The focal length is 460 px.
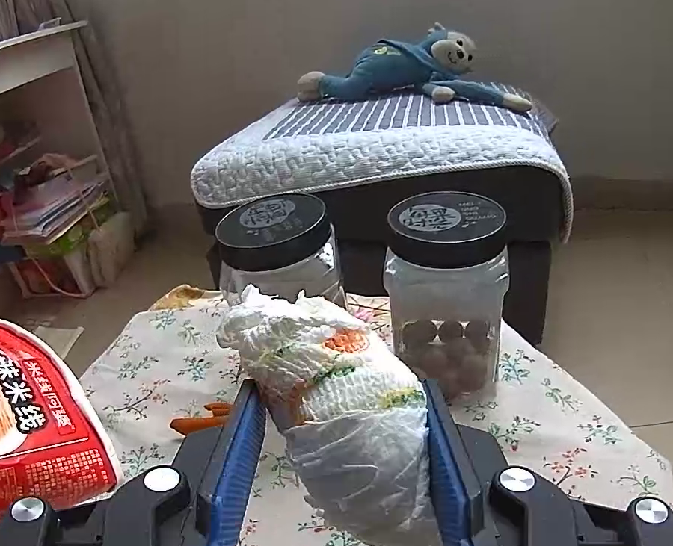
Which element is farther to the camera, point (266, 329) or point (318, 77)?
point (318, 77)

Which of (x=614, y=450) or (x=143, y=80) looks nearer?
(x=614, y=450)

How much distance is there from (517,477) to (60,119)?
1.463m

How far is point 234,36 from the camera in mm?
1081

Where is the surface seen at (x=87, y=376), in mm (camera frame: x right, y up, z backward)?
(-295, -122, -483)

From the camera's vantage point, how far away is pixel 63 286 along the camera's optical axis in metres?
1.176

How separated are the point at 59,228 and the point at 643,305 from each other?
4.482 ft

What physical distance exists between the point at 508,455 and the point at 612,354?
518 millimetres

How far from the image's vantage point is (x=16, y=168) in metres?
1.142

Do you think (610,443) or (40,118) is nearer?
(610,443)

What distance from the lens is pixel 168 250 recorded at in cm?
131.4

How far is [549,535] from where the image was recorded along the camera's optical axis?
5.9 cm

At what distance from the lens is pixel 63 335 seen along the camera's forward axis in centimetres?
103.4

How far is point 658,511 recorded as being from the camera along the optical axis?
0.193ft

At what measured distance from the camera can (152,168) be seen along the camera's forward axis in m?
1.339

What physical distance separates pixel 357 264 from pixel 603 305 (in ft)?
1.708

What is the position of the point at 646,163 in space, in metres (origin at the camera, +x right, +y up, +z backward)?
(0.858, 0.310, -1.049)
